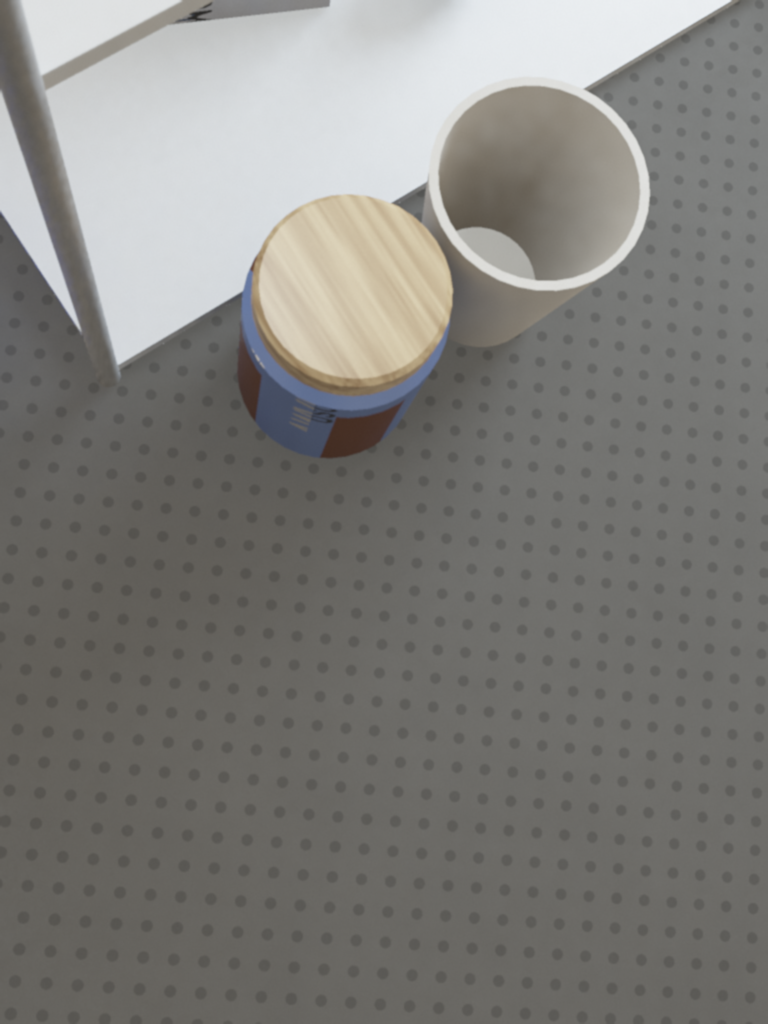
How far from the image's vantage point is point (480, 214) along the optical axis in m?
0.477

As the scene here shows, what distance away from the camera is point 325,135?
18.98 inches

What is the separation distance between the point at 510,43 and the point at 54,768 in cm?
32.9

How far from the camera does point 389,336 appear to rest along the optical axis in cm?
37.5

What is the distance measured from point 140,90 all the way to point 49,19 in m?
0.230

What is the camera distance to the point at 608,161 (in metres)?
0.414

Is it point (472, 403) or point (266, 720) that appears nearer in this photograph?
point (266, 720)

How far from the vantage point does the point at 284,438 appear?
17.62 inches

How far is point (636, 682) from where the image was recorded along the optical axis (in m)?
0.470

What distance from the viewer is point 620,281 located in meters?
0.496

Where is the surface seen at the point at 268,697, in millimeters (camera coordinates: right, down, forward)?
(-42, 67, 450)

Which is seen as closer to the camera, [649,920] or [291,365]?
[291,365]

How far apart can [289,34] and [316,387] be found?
0.183 m

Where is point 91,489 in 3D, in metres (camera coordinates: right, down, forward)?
(-0.106, -0.008, 0.454)

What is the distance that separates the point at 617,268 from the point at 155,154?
185mm

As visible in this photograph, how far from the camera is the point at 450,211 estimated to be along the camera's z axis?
464 millimetres

